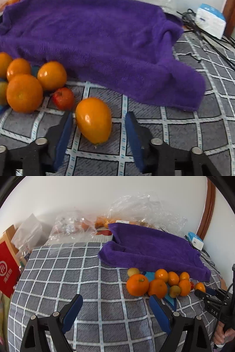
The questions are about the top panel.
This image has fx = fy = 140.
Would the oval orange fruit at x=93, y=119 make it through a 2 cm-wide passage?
No.
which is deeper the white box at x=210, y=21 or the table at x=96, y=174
The white box.
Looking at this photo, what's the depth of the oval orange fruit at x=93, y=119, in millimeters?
Approx. 109 mm.
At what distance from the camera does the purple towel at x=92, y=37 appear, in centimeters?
Approx. 21.1 cm.
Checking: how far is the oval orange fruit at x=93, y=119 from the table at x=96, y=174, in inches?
Approx. 1.9 in.
